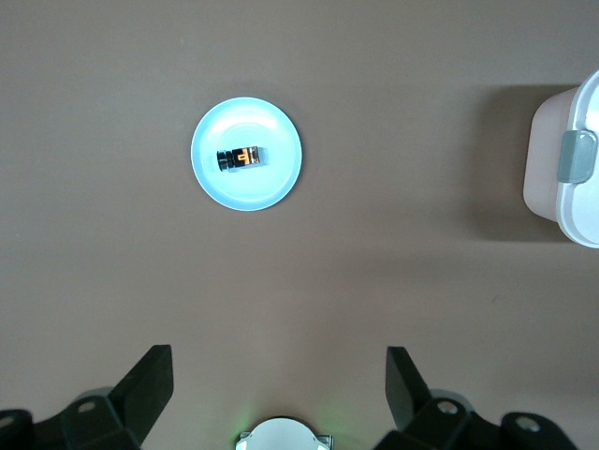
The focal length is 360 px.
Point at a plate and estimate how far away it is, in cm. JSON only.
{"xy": [240, 122], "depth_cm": 60.5}
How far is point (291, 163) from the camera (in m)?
0.612
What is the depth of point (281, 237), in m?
0.647
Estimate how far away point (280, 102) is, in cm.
60.1
